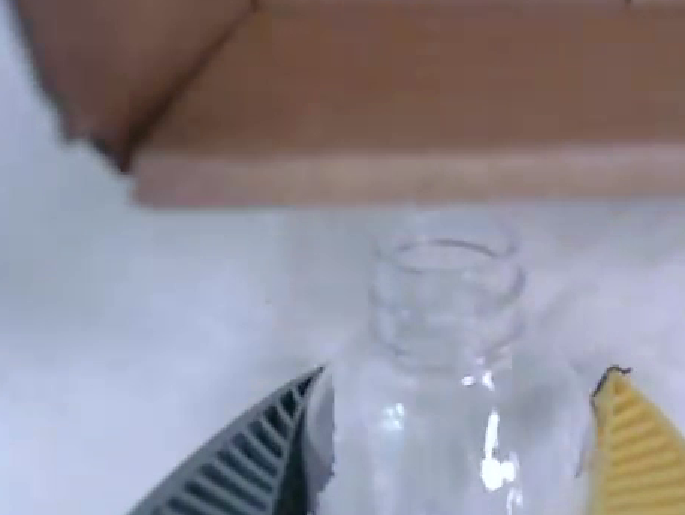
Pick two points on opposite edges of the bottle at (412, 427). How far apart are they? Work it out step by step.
Real span ≈ 4.6 cm
Endpoints: (305, 427), (593, 427)
Span in pixels = 593 - 305 = 288 px
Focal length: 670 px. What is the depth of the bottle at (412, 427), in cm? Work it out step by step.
Depth = focal length × real span / span in pixels = 670 × 4.6 / 288 = 10.7 cm
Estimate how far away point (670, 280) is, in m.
0.12
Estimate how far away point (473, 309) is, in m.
0.11
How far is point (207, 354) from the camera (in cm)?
12.9
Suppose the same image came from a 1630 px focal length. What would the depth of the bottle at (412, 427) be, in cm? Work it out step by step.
Depth = focal length × real span / span in pixels = 1630 × 4.6 / 288 = 26.0 cm
